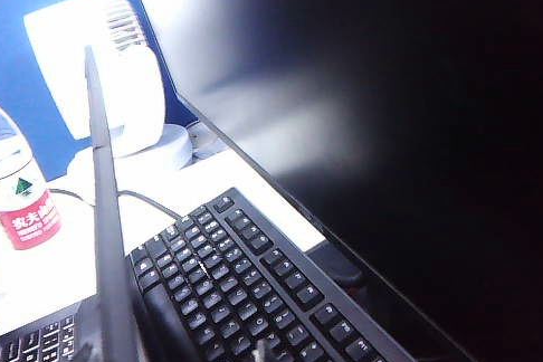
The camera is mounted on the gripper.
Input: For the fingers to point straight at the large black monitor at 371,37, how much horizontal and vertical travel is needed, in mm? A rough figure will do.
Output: right 55, up 27
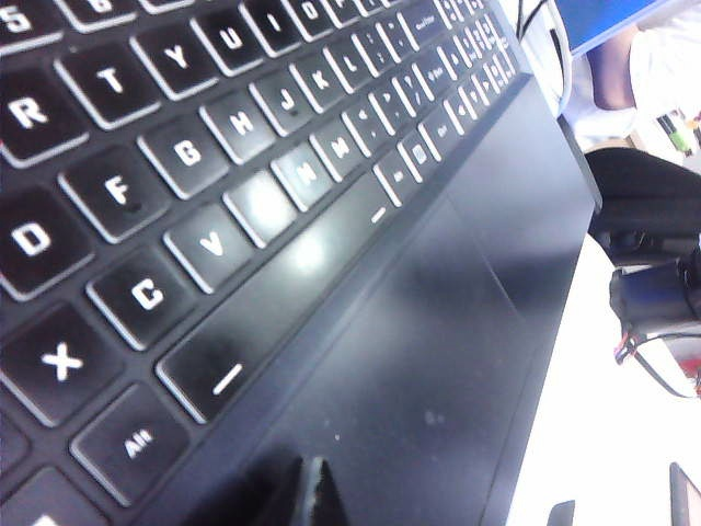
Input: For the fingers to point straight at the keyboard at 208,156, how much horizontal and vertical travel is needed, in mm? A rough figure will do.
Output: left 25, up 47
